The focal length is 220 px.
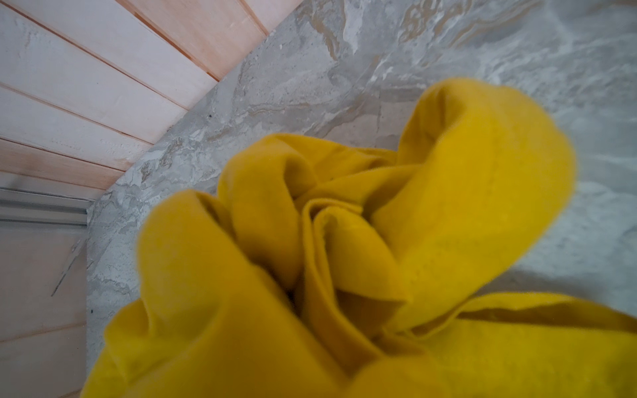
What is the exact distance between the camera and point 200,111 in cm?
19.6

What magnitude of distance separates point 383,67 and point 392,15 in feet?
0.091

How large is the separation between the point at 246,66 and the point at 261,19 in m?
0.042

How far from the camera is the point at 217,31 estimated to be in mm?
182

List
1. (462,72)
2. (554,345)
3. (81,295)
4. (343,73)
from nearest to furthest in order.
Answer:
(554,345) < (462,72) < (343,73) < (81,295)

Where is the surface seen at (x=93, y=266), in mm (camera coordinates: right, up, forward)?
(-253, -66, 258)

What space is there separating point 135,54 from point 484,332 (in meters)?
0.272

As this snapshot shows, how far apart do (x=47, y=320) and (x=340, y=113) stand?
1.342ft

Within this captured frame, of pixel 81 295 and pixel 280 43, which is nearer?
pixel 280 43

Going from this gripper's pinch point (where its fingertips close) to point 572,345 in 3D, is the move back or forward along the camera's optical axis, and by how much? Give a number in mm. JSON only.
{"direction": "back", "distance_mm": 26}

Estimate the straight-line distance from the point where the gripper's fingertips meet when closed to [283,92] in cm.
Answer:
13.7

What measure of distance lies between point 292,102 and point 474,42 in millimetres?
98

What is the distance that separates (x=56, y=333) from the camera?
0.274m

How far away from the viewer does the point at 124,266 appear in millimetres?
224

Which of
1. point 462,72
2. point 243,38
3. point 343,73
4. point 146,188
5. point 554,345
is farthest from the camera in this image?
point 146,188

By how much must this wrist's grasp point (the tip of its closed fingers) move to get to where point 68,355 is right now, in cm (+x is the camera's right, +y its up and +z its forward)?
(-30.1, -12.2, 18.1)

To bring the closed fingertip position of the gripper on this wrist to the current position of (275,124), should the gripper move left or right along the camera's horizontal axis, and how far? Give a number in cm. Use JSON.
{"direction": "left", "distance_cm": 2.4}

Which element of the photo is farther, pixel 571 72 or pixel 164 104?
pixel 164 104

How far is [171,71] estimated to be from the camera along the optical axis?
0.198 m

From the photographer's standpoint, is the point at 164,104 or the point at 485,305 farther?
the point at 164,104

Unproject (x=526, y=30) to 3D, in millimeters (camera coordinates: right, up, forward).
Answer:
(90, 68, 93)

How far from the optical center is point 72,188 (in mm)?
287

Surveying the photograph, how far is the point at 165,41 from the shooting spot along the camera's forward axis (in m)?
0.177

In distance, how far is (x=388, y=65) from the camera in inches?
4.71

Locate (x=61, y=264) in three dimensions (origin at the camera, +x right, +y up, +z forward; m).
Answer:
(-0.334, -0.073, 0.296)

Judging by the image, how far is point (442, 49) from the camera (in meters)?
0.108

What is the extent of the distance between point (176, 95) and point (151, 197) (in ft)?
0.314
